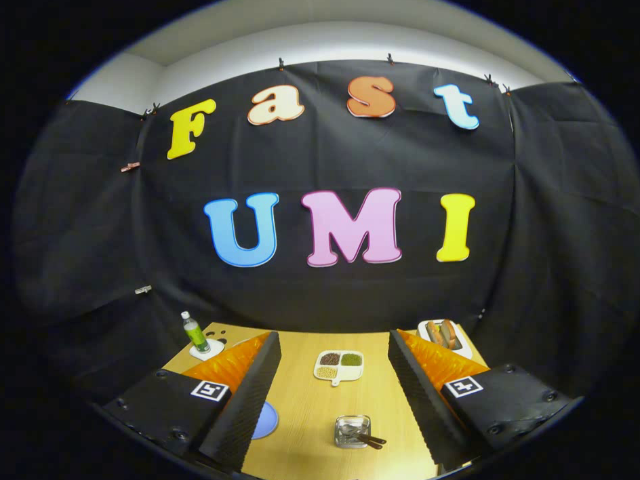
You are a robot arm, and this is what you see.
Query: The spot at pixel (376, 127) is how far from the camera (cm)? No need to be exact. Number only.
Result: 69
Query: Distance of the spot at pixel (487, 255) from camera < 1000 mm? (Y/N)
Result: Y
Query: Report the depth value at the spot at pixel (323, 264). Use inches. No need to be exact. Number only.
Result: 32
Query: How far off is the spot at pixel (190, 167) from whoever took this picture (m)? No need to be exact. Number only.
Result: 0.81
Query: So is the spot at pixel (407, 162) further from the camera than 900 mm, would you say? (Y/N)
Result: N
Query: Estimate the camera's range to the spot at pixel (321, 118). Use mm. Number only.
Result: 708
